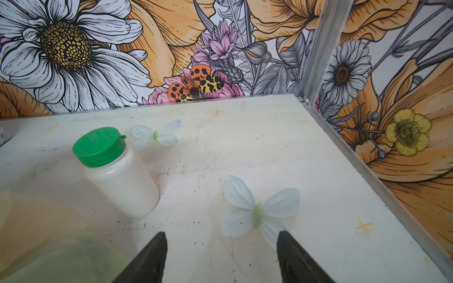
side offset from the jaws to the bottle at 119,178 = left by 0.10 m
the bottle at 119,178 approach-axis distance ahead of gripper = 0.07 m
